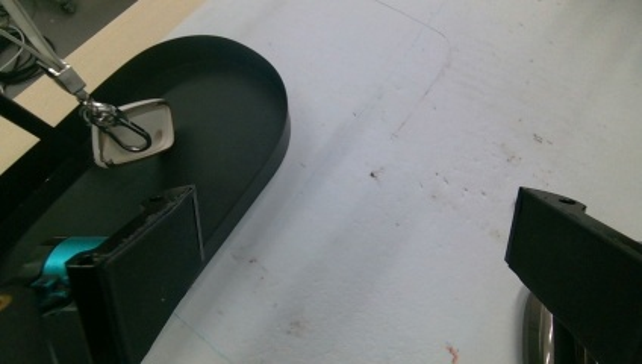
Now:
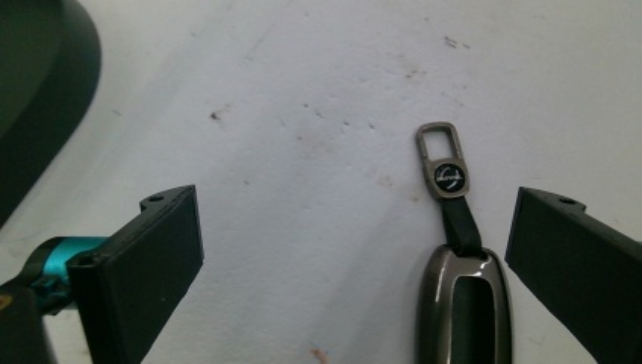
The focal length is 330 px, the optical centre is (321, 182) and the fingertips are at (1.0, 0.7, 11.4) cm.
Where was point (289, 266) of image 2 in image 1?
[430, 286]
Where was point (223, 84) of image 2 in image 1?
[378, 152]
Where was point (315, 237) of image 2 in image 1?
[447, 267]
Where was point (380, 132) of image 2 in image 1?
[490, 198]
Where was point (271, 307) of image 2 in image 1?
[418, 314]
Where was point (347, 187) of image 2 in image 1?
[468, 234]
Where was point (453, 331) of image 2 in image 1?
[552, 338]
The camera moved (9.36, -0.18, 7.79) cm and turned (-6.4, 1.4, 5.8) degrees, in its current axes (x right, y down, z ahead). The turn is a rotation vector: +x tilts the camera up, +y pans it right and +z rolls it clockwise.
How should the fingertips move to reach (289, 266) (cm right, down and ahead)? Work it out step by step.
In image 1: (430, 286)
Lens distortion: small
Without the rotation = (430, 286) rotated by (6.4, -1.4, -5.8) degrees = (426, 235)
Disparity in x = 426 - 289 = 137 px
Pixels from centre = 426 - 321 = 105 px
Depth = (focal length * move right - pixels from centre * move ahead) / disparity = (330 * 9.36 - 105 * 7.79) / 137 = (3088.8 - 817.95) / 137 = 2270.85 / 137 = 16.6 cm
Right of the camera = (x - centre x) * depth / focal length = (289 - 321) * 16.6 / 330 = -1.6 cm
Down from the camera = (y - centre y) * depth / focal length = (266 - 182) * 16.6 / 330 = 4.2 cm
From the fingertips = (right, down, depth) - fingertips = (-1.6, 4.2, 16.6) - (1.0, 0.7, 11.4) = (-2.6, 3.5, 5.2) cm
Is that point where the fingertips would close? no
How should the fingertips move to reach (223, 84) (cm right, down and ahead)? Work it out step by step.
In image 1: (378, 152)
Lens distortion: small
Without the rotation = (378, 152) rotated by (6.4, -1.4, -5.8) degrees = (365, 109)
Disparity in x = 365 - 223 = 142 px
Pixels from centre = 365 - 321 = 44 px
Depth = (focal length * move right - pixels from centre * move ahead) / disparity = (330 * 9.36 - 44 * 7.79) / 142 = (3088.8 - 342.76) / 142 = 2746.04 / 142 = 19.3 cm
Right of the camera = (x - centre x) * depth / focal length = (223 - 321) * 19.3 / 330 = -5.7 cm
Down from the camera = (y - centre y) * depth / focal length = (84 - 182) * 19.3 / 330 = -5.7 cm
From the fingertips = (right, down, depth) - fingertips = (-5.7, -5.7, 19.3) - (1.0, 0.7, 11.4) = (-6.7, -6.4, 7.9) cm
Is that point where the fingertips would close? no
